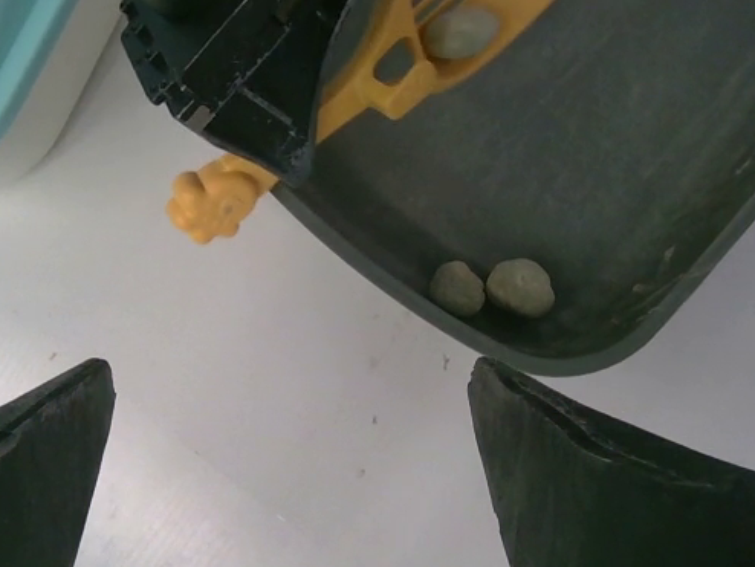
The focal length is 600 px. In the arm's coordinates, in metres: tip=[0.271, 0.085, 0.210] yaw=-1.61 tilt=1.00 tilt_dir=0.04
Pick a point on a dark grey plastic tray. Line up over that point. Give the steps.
Dark grey plastic tray: pixel (609, 153)
Where the gripper would land: (331, 365)
Offset right in the image ~ 0.161 m
Offset up in the image ~ 0.122 m
Image right, in the arm's axes = (cos(yaw), sin(yaw)) = (cos(-1.61), sin(-1.61)) = (-0.039, -0.999)
Image up, in the arm's axes = (-sin(yaw), cos(yaw)) = (0.999, -0.039)
Move = offset right * image right + offset up * image up = 0.161 * (-0.039, -0.999) + 0.122 * (0.999, -0.039) = (0.116, -0.166) m
New position = tip + move = (0.271, 0.085) + (0.116, -0.166) = (0.387, -0.081) m
Distance to move = sqrt(0.116**2 + (-0.166)**2) = 0.203 m
Already lined up (within 0.02 m)? 0.203 >= 0.02, so no
